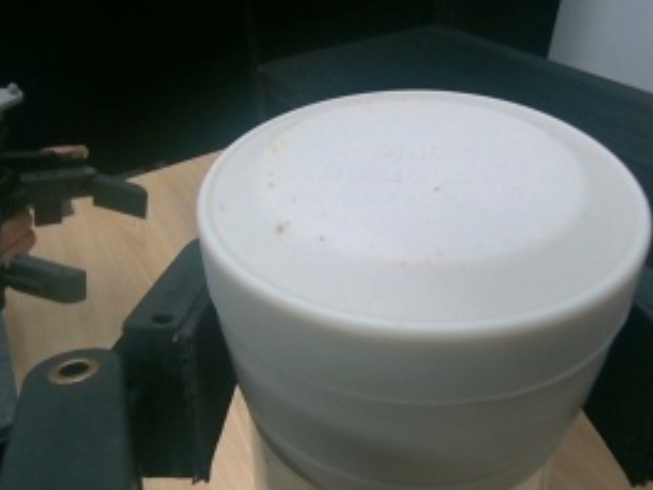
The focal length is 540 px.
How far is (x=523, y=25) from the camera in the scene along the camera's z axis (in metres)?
1.615

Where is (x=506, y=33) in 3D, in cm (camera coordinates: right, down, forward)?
(55.6, -65.4, 160.7)

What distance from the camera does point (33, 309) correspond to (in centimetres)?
44.2

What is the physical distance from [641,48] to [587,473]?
150.7 centimetres

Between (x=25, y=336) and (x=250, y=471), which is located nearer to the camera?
(x=250, y=471)

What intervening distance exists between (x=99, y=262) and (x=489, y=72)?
1.244 feet

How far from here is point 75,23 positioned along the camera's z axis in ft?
4.052

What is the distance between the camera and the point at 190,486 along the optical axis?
313 millimetres

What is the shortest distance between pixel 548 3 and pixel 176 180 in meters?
1.485

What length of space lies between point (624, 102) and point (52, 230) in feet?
1.707

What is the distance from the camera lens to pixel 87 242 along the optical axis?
0.512m

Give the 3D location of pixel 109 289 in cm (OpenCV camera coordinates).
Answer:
(-18.1, 3.7, 45.7)

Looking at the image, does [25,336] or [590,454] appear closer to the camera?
[590,454]

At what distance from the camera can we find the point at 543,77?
433mm

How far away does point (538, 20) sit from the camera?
162.5 cm

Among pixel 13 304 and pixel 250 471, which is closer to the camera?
pixel 250 471

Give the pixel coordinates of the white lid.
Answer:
(425,222)

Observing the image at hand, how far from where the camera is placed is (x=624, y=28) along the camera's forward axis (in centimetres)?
145.6
